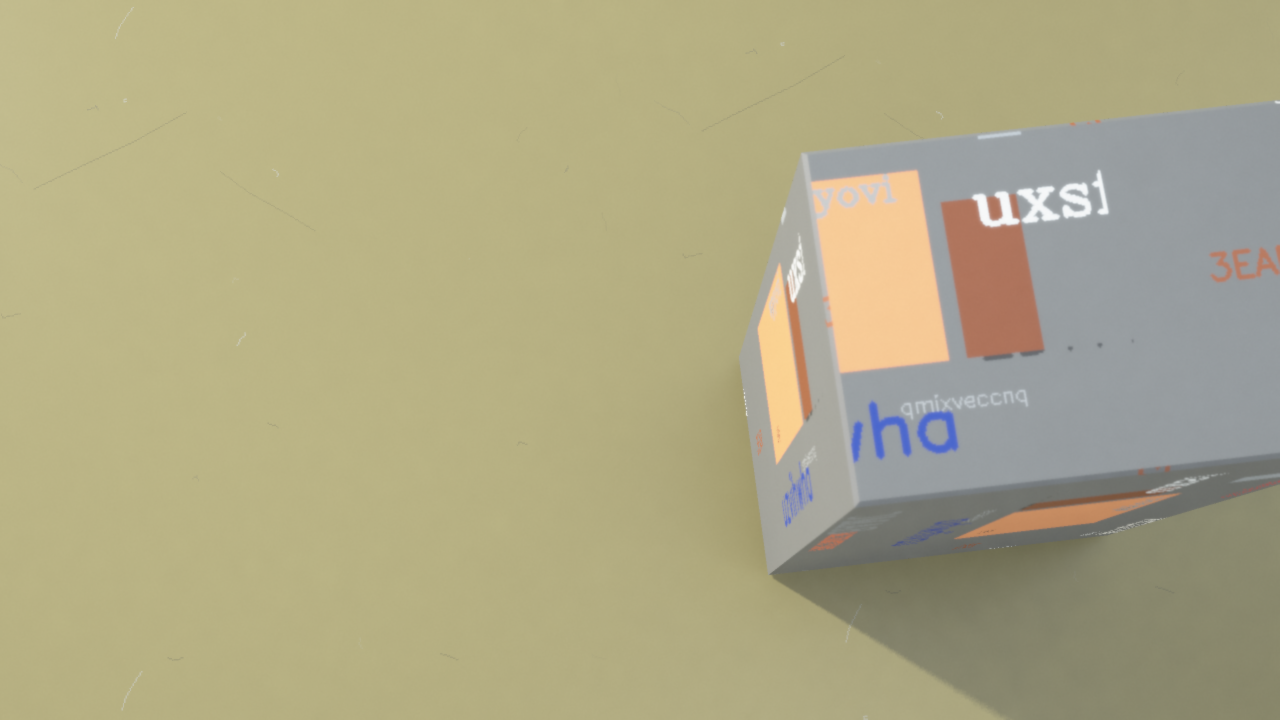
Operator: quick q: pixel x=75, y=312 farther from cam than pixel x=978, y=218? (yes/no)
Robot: yes
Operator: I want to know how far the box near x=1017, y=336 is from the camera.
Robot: The box near x=1017, y=336 sits about 22.4 cm away.
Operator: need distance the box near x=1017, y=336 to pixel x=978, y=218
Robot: Somewhere around 2.1 cm.
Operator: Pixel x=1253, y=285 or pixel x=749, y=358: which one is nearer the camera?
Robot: Pixel x=1253, y=285, by the look of it.
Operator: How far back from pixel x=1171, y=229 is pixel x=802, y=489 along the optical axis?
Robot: Around 5.1 cm deeper.
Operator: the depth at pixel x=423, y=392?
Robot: 38.1 cm or so.
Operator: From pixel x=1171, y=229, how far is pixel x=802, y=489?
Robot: ~8.8 cm
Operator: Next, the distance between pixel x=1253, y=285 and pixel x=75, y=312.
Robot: Straight line: 30.2 cm.
